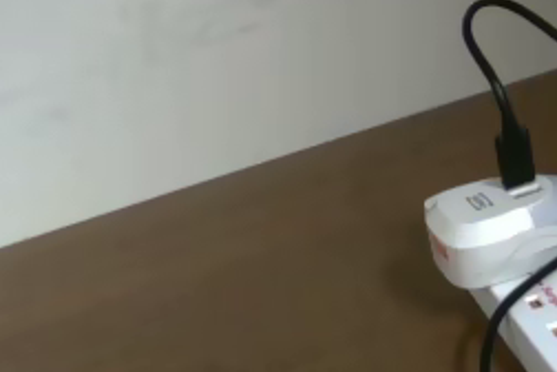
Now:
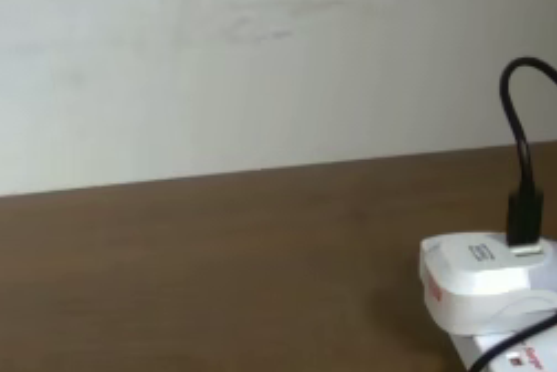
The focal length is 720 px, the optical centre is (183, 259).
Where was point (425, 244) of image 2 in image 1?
[427, 205]
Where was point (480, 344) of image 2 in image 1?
[497, 293]
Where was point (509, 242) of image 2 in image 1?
[506, 185]
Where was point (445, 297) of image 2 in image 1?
[451, 254]
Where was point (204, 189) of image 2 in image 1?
[204, 195]
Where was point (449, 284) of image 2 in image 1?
[453, 240]
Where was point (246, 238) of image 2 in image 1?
[252, 235]
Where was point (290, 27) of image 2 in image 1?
[255, 19]
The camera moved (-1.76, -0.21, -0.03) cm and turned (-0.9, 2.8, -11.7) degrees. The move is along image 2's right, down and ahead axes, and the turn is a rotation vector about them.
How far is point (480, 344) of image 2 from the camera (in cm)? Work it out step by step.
Same point in image 1: (497, 293)
Lens distortion: small
Without the rotation = (497, 293) rotated by (0.9, -2.8, 11.7) degrees = (444, 339)
Disparity in x = 444 - 480 = -36 px
Pixels from centre = 444 - 183 = 261 px
Depth = (focal length * move right - pixels from centre * move ahead) / disparity = (720 * (-1.76) - 261 * (-0.03)) / (-36) = (-1267.2 - (-7.83)) / (-36) = -1259.37 / (-36) = 35.0 cm
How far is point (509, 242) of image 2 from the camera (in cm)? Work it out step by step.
Same point in image 1: (506, 185)
Lens distortion: small
Without the rotation = (506, 185) rotated by (0.9, -2.8, 11.7) degrees = (474, 238)
Disparity in x = 474 - 509 = -35 px
Pixels from centre = 474 - 183 = 291 px
Depth = (focal length * move right - pixels from centre * move ahead) / disparity = (720 * (-1.76) - 291 * (-0.03)) / (-35) = (-1267.2 - (-8.73)) / (-35) = -1258.47 / (-35) = 36.0 cm
